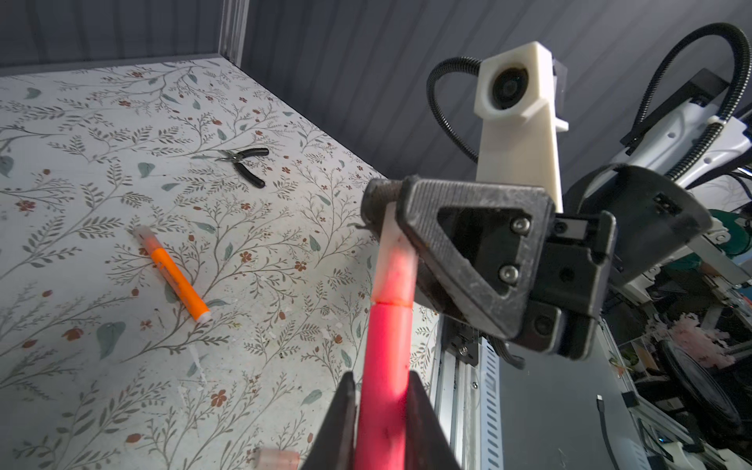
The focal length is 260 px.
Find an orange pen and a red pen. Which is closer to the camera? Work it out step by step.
Orange pen: at (176, 279), depth ≈ 29.3 cm
Red pen: at (382, 425), depth ≈ 7.1 cm
Depths: 7.1 < 29.3
Answer: red pen
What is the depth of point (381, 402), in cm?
7.4
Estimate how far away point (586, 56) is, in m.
0.50
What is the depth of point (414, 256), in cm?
9.3
